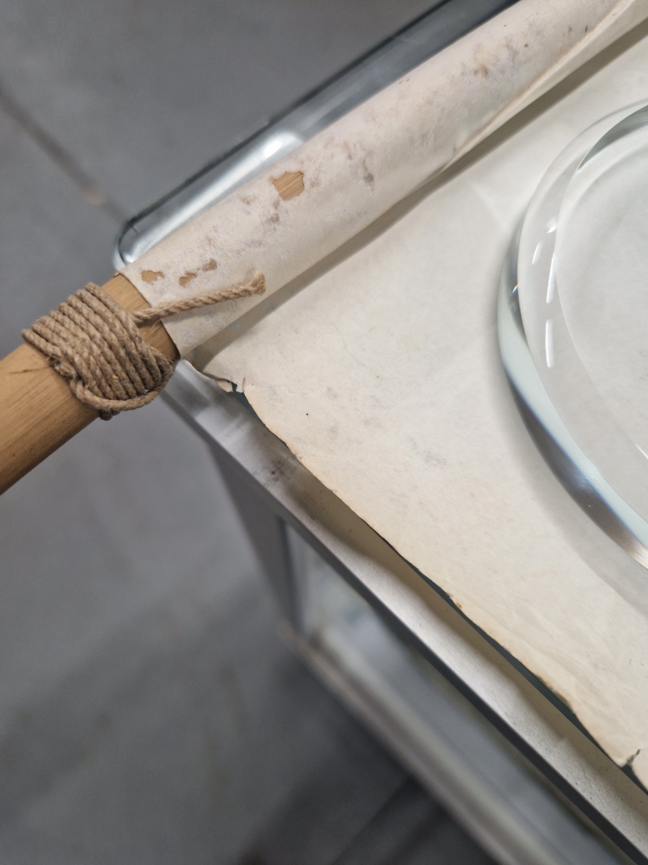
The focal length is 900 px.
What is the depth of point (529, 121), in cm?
40.6
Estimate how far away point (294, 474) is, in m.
0.368
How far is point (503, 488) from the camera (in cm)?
34.1
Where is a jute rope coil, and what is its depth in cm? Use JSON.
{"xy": [114, 346], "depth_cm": 31.8}
